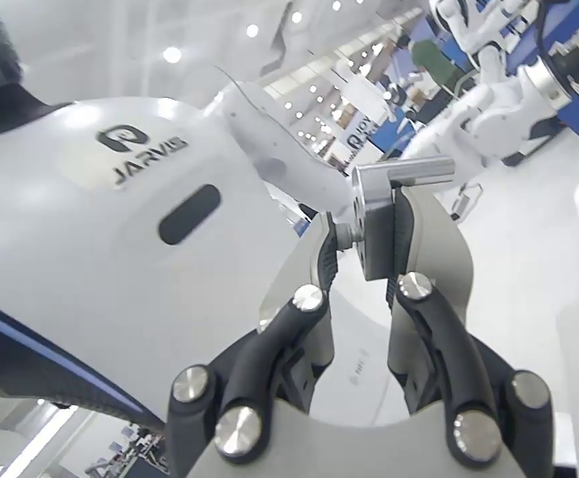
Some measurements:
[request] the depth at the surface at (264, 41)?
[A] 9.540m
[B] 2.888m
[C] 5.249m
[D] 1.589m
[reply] C
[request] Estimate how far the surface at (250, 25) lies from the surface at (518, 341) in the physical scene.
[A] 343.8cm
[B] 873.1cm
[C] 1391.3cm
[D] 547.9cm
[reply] D
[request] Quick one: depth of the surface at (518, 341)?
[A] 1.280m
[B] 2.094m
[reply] A
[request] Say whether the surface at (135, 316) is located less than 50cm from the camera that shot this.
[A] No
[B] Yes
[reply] B
